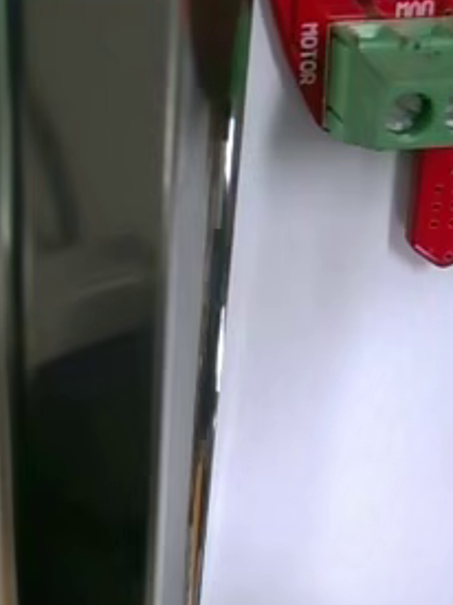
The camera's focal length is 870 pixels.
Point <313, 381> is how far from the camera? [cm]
13.7
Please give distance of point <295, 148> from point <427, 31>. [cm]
2.2
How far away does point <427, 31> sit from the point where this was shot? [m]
0.111
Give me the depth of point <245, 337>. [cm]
13.0
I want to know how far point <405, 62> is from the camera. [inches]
4.2
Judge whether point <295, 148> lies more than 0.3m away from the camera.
no
